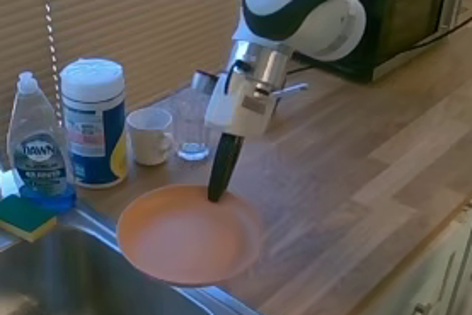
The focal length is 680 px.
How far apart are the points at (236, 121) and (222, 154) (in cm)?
7.3
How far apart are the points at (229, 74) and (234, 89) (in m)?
0.021
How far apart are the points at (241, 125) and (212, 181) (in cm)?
9.7
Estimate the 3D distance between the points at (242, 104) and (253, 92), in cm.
3.0
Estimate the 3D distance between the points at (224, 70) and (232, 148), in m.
0.110
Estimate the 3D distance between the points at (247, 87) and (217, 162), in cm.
12.3
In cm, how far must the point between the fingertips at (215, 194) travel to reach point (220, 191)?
1.5
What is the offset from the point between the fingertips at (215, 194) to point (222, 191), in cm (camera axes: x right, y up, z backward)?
0.8, 0.6, 1.3
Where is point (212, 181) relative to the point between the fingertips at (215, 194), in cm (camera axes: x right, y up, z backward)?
-0.6, 2.0, 0.8
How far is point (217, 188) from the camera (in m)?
0.971
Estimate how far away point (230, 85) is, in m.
0.882
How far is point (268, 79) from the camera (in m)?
0.930
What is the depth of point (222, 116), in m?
0.878
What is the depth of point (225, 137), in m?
0.953
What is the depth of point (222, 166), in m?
0.963
